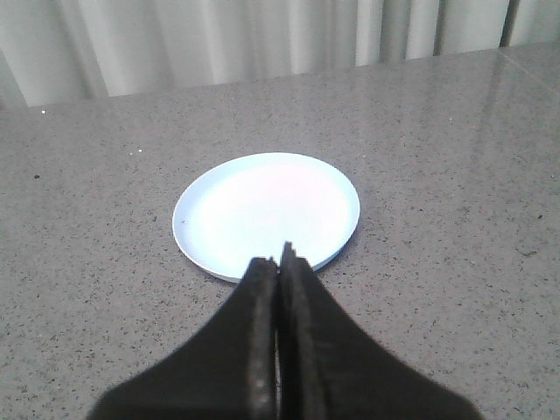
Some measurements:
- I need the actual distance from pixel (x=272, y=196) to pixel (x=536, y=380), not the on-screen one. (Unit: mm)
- I get 282 millimeters.
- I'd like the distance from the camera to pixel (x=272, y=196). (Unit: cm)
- Maybe 46.9 centimeters.
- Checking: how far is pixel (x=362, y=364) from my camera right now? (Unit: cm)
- Roughly 6.9 centimeters.
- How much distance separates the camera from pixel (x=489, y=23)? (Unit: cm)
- 71.6 centimeters or so.
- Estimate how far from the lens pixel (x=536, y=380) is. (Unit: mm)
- The camera is 292 millimeters from pixel (x=536, y=380).
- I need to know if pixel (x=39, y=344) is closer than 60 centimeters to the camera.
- yep
